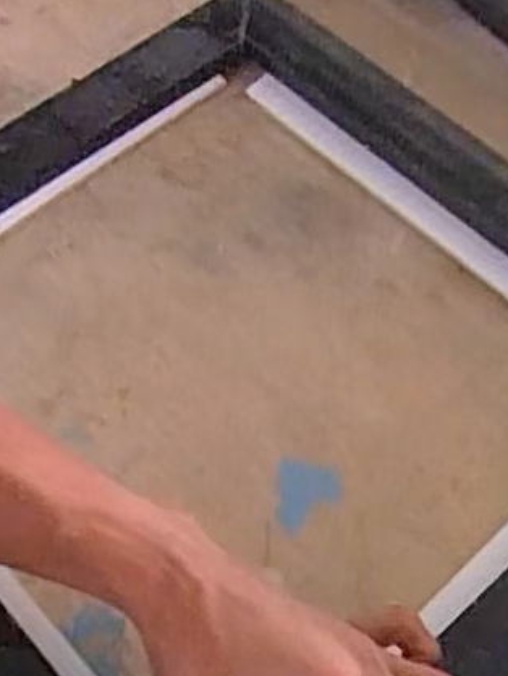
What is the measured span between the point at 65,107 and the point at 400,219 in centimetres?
23.2

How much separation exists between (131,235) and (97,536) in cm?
26.5

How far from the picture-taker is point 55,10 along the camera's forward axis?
707mm

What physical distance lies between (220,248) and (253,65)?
0.431 ft

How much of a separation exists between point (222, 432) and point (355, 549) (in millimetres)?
98

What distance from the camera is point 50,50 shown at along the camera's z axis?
2.254ft

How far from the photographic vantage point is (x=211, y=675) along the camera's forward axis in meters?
0.37

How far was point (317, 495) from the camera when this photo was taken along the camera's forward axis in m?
0.51

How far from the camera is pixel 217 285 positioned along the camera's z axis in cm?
58.2

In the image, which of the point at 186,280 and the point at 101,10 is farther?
the point at 101,10

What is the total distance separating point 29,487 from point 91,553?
0.04m

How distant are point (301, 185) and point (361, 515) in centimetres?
22.1

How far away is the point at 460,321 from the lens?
0.55 m

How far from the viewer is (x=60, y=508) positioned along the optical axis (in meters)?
0.38

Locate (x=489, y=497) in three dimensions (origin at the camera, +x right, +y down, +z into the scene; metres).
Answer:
(0.123, 0.083, 0.489)

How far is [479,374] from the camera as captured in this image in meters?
0.53

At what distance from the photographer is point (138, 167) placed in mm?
628

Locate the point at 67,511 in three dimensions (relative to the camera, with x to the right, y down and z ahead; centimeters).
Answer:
(-7.4, 7.0, 38.3)

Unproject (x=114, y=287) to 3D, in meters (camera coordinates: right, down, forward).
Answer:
(-0.083, -0.029, 0.588)
